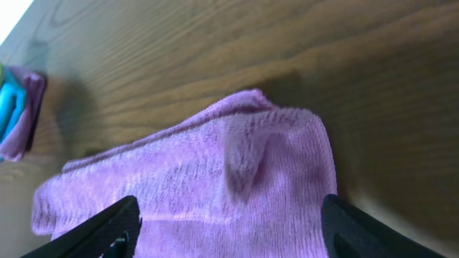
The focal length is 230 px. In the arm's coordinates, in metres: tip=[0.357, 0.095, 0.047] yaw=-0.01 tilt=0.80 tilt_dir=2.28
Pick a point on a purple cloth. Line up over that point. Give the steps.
Purple cloth: pixel (228, 178)
Going straight down, the gripper lands at: (275, 198)
Gap right in the image ~ -0.021 m
Gap up in the image ~ 0.011 m
Image right, in the arm's axes = (cos(yaw), sin(yaw)) = (cos(-0.01), sin(-0.01)) = (1.000, -0.010)
Image up, in the arm's axes = (-sin(yaw), cos(yaw)) = (0.010, 1.000)
Move = gap right * image right + gap up * image up = -0.021 * (1.000, -0.010) + 0.011 * (0.010, 1.000) = (-0.021, 0.011) m
Target = tip + move = (0.357, 0.095) + (-0.021, 0.011) = (0.336, 0.106) m
Length of the move = sqrt((-0.021)**2 + 0.011**2) = 0.024 m
Lined up before moving (within 0.02 m)? 0.024 >= 0.02, so no
